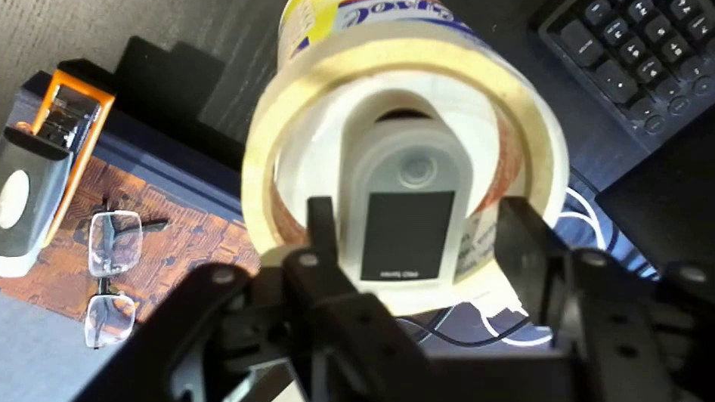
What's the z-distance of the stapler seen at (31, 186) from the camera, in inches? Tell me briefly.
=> It's roughly 10.3 inches from the lens.
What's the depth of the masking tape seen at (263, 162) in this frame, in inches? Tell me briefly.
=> 6.5 inches or so.
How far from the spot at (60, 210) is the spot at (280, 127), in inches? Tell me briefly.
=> Best guess: 8.5 inches.
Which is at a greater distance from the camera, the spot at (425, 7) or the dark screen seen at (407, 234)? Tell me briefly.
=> The more distant is the spot at (425, 7).
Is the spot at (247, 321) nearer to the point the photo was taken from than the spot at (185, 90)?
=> yes
